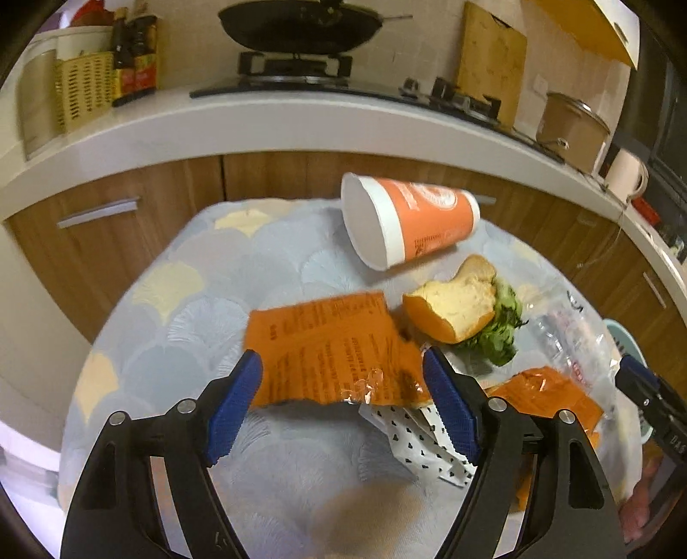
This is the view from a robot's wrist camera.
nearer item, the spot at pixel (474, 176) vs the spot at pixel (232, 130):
The spot at pixel (232, 130).
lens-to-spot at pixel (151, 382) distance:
118 millimetres.
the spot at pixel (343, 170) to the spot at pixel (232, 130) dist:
125 millimetres.
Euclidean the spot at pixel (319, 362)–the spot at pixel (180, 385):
84 millimetres.
